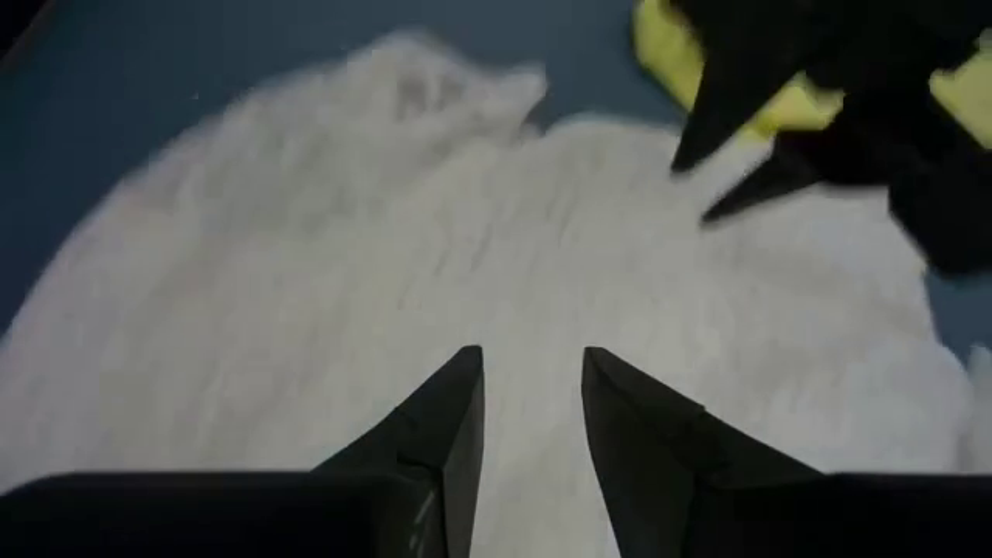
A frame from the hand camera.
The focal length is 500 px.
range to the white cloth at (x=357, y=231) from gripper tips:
20 cm
